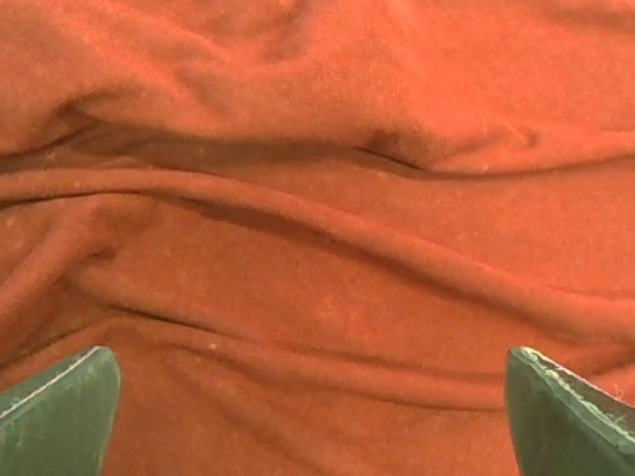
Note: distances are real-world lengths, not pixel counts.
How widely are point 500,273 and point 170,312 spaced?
13.3 centimetres

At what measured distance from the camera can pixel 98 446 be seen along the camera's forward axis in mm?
137

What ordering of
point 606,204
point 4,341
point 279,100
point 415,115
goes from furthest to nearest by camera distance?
point 606,204, point 415,115, point 279,100, point 4,341

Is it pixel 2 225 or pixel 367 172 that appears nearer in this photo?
pixel 2 225

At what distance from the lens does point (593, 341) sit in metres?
0.29

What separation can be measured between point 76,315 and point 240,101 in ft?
0.29

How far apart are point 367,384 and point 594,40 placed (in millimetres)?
212

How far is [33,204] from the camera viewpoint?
0.22 meters

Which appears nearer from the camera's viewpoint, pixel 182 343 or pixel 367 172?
pixel 182 343

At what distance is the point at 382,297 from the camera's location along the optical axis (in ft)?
0.85

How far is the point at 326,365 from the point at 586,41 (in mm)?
212

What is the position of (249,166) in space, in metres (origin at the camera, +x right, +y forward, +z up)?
(-0.024, 0.242, 0.025)

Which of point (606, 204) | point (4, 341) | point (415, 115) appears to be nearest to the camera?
point (4, 341)

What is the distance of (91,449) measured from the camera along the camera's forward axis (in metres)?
0.13

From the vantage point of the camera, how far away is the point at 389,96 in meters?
0.24

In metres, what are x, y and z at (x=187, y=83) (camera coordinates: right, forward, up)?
(-0.042, 0.220, 0.050)

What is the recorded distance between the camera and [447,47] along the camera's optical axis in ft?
0.98

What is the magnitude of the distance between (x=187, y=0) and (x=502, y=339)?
0.18 meters

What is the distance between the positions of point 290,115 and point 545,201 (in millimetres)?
134

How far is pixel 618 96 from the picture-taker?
0.33 meters

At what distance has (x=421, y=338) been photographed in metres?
0.26

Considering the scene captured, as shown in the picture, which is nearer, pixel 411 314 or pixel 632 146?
pixel 411 314

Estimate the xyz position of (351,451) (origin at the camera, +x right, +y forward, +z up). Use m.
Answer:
(0.013, 0.242, -0.078)
